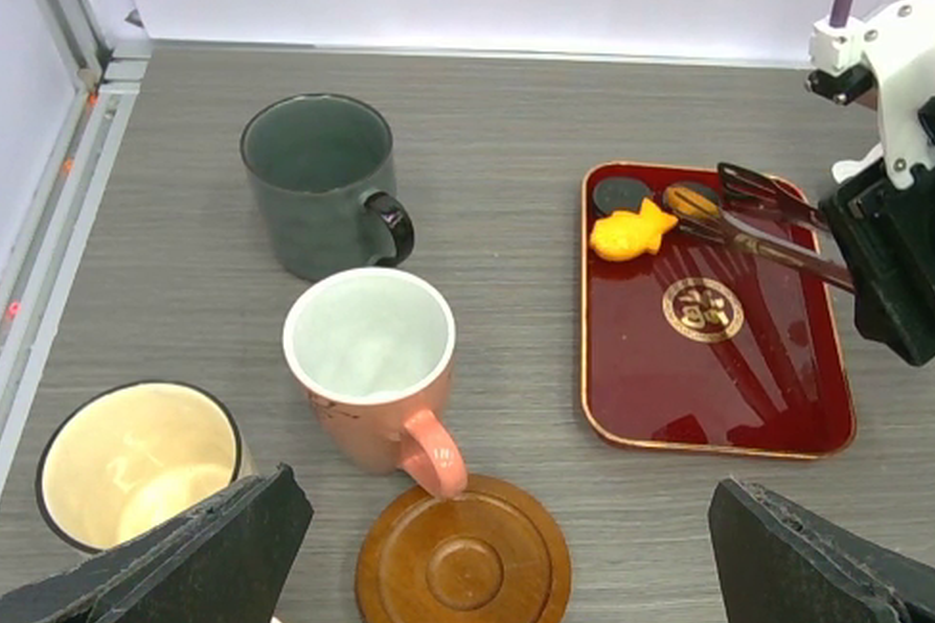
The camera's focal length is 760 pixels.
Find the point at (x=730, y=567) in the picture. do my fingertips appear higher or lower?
Higher
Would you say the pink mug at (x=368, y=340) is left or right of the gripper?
Left
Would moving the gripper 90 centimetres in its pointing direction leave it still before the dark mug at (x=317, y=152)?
No
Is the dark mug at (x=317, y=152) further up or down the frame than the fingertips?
Up
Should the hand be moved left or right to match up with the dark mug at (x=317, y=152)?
Left
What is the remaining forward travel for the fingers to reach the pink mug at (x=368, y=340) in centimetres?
20.8 centimetres
